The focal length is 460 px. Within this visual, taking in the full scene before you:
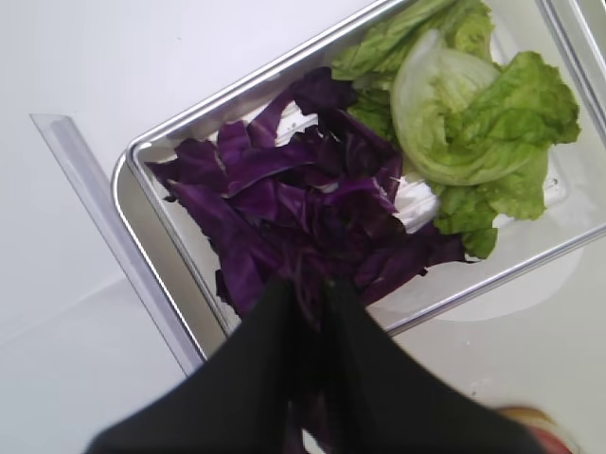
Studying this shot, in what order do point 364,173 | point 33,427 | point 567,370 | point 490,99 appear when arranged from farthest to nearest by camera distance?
point 33,427 > point 567,370 > point 364,173 > point 490,99

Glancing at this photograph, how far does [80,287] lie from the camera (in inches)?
10.61

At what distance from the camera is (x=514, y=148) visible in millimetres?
217

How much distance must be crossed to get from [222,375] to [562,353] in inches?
9.65

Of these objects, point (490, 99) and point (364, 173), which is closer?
point (490, 99)

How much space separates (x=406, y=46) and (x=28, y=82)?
202 mm

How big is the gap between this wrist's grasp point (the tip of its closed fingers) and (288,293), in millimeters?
17

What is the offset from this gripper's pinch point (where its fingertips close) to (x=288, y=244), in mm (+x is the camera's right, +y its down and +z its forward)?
(-9, -9, 99)

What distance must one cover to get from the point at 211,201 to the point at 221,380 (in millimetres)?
148

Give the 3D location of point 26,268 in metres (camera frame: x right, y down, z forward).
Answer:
(-0.160, 0.036, 0.270)

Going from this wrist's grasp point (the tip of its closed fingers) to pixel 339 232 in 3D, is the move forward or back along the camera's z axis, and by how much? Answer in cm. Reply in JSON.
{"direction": "forward", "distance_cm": 10.2}

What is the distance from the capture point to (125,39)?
0.817 ft

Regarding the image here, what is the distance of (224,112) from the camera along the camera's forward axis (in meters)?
0.235

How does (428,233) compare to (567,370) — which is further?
(567,370)

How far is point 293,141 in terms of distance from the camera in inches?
9.16

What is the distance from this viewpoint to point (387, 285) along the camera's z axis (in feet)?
0.761

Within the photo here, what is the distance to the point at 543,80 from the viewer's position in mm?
209

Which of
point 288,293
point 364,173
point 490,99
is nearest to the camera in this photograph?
point 288,293

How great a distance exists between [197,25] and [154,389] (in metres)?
0.208

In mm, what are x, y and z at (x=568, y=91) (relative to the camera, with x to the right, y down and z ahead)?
(115, -50, 204)

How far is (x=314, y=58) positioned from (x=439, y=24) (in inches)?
2.29

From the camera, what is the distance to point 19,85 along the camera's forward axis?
25.6cm

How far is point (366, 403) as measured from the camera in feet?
0.209

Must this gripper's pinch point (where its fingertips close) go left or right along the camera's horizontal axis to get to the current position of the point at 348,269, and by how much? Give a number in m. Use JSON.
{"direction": "right", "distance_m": 0.021}

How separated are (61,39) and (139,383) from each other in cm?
19.9

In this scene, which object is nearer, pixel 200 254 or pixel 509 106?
pixel 509 106

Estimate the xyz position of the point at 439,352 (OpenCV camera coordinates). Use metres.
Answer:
(0.076, 0.082, 0.260)
